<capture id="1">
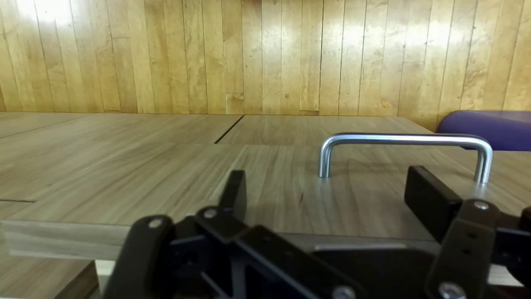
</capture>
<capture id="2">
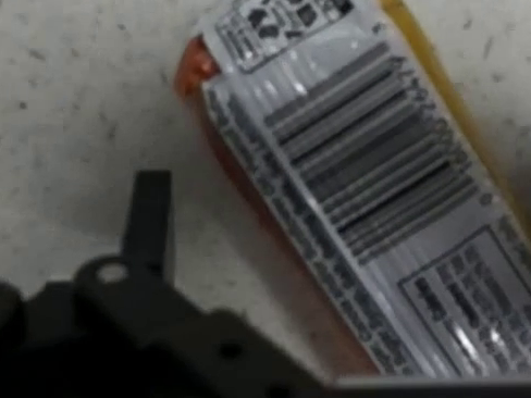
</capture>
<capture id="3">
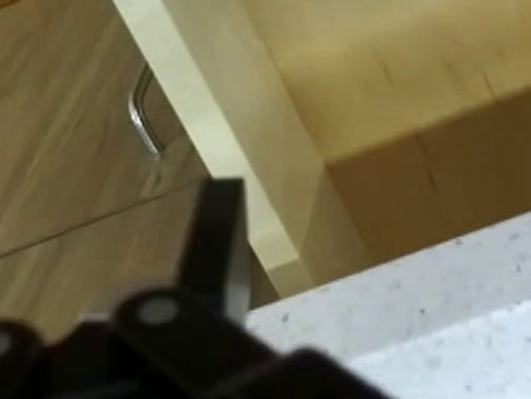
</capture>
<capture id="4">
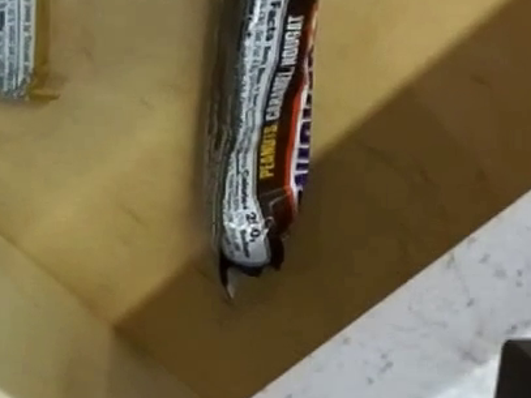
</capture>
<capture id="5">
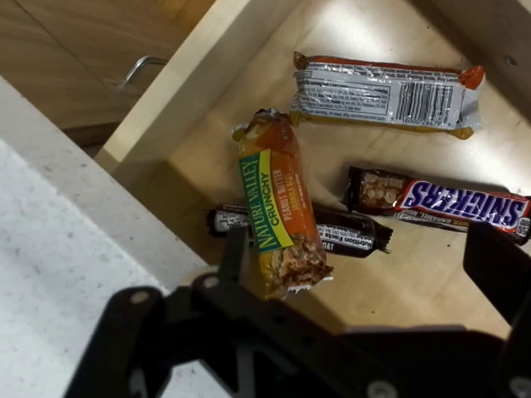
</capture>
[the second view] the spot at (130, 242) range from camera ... 5.2 in
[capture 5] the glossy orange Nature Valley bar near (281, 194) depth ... 9.4 in
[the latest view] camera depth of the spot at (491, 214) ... 9.9 in
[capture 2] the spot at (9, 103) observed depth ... 6.3 in
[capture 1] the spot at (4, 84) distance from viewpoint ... 39.3 in
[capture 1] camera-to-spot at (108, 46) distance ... 36.7 in
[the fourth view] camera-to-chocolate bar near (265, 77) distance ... 12.1 in
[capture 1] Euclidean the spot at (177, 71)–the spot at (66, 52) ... 14.2 in
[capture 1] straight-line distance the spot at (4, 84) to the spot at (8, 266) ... 42.2 in
